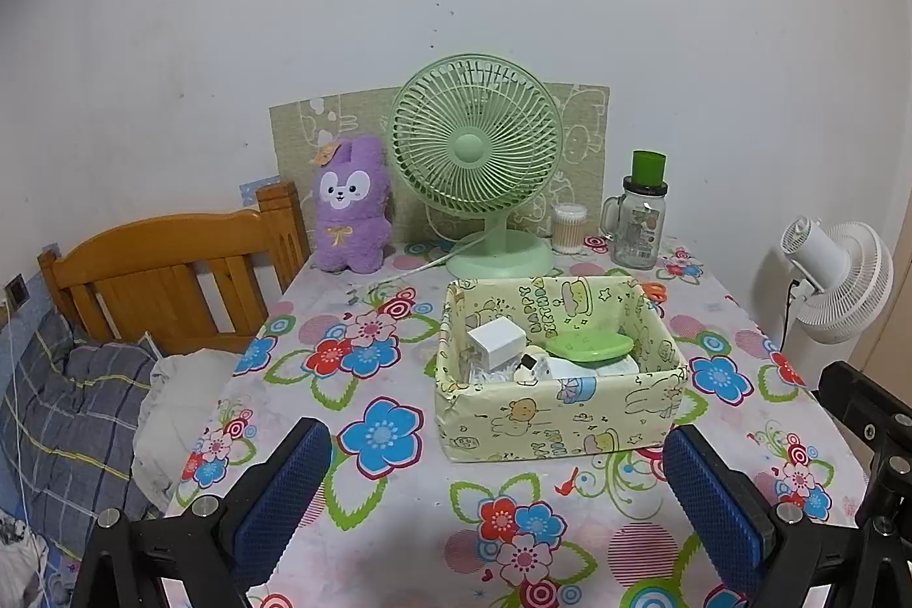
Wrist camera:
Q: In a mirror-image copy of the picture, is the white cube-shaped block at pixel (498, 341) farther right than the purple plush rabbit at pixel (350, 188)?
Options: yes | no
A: no
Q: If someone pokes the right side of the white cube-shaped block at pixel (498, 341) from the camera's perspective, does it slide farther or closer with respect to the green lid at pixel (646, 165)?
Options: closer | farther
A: farther
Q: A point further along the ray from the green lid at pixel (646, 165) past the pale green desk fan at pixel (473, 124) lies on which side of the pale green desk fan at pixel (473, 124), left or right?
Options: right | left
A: left
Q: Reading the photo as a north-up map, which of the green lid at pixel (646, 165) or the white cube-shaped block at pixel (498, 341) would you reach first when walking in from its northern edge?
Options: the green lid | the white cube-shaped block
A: the green lid
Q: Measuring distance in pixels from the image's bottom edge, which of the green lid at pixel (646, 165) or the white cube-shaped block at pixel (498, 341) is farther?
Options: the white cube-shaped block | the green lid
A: the green lid
